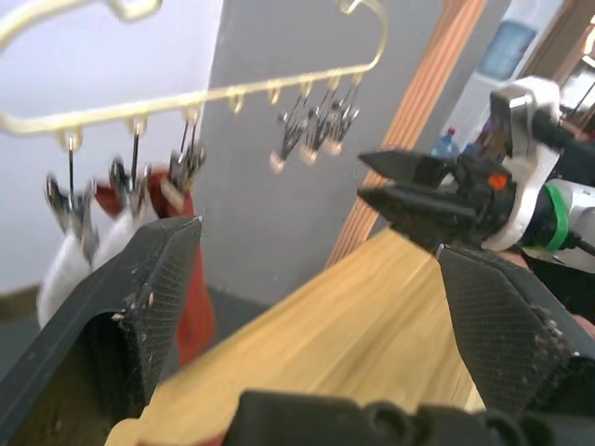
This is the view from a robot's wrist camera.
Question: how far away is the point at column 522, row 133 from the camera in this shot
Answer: Approx. 0.214 meters.

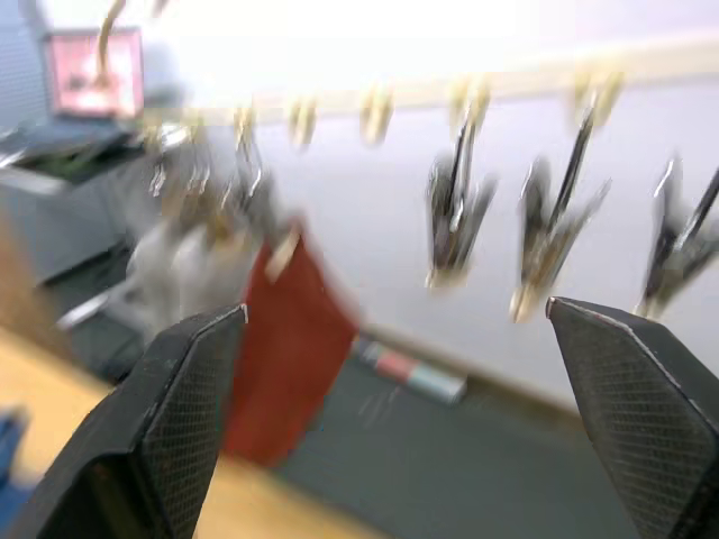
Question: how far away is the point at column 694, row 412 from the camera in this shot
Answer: Approx. 0.060 meters.

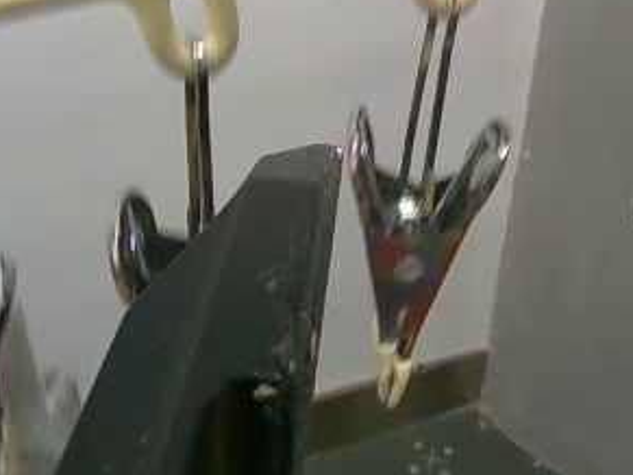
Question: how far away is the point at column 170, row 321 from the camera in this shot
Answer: Approx. 0.074 meters.

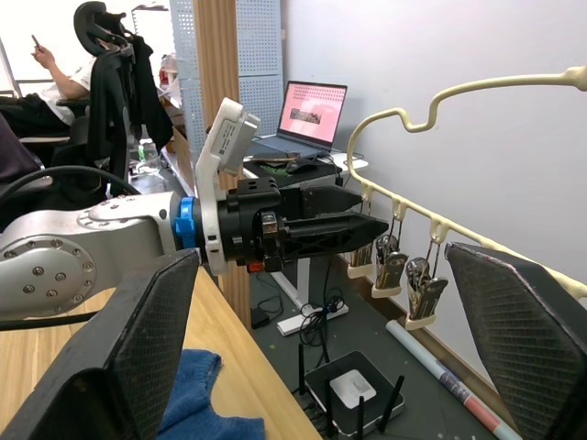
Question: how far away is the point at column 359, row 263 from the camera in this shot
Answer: Approx. 0.278 meters.

